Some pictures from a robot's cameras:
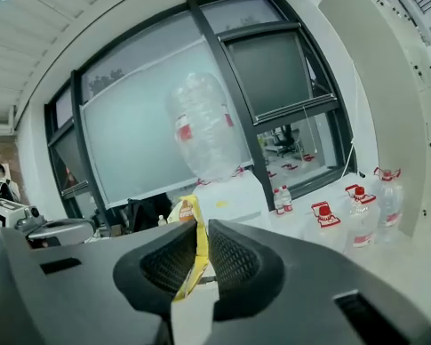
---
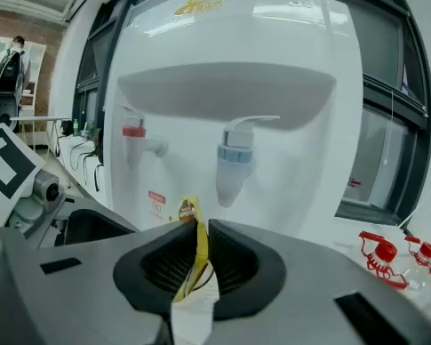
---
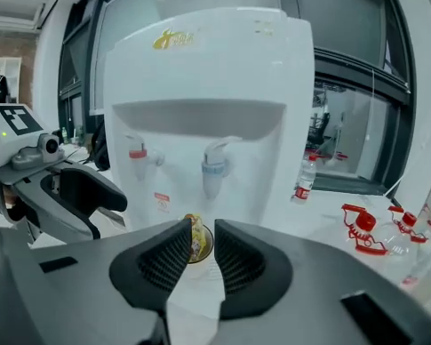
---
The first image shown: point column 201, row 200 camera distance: 539mm
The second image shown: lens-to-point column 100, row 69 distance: 1020mm
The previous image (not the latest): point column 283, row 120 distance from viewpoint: 122mm
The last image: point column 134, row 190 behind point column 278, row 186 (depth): 87mm
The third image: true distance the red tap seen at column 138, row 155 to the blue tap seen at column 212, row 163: 107mm
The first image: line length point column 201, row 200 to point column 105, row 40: 2117mm
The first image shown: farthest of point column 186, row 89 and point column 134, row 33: point column 134, row 33
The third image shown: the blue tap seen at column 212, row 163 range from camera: 141mm
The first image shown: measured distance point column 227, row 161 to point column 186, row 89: 334mm
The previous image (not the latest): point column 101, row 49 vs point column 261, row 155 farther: point column 101, row 49
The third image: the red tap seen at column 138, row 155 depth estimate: 168mm
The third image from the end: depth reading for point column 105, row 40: 817mm
